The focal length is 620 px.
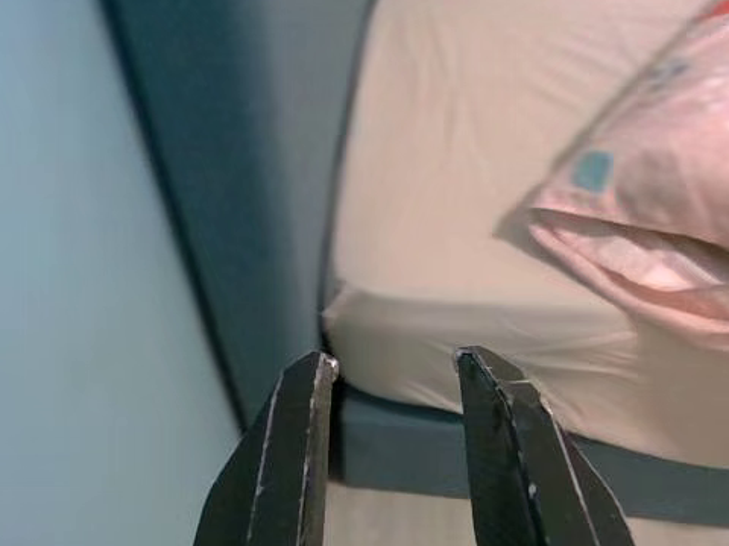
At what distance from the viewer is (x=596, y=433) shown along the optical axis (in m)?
0.650

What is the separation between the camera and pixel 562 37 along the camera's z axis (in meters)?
0.952

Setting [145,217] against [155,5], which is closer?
[155,5]

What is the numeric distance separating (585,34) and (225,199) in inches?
29.29

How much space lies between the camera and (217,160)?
41.1 centimetres

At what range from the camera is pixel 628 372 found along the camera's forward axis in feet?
1.924

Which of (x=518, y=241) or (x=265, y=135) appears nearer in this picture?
(x=265, y=135)

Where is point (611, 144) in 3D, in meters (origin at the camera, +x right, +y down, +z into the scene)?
(0.227, -0.118, 0.586)

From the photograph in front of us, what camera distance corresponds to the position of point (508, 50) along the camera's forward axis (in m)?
0.923

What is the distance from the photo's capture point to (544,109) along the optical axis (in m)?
0.822

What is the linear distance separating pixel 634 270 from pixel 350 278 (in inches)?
10.29

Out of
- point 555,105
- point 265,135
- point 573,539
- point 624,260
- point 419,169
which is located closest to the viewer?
point 573,539

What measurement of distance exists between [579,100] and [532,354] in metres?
0.408

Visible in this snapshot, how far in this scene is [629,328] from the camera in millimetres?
564

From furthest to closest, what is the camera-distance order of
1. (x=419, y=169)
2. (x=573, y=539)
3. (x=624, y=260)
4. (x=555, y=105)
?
(x=555, y=105), (x=419, y=169), (x=624, y=260), (x=573, y=539)

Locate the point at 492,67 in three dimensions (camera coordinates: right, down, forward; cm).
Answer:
(17.9, -28.8, 89.0)

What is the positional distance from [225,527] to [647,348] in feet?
1.851

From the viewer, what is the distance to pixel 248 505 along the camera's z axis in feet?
0.231

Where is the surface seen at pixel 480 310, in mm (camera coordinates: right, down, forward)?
(108, 35, 586)

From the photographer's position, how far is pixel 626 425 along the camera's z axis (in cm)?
63.2

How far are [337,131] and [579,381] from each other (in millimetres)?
394

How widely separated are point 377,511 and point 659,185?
1.828 feet

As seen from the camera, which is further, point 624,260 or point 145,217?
point 624,260
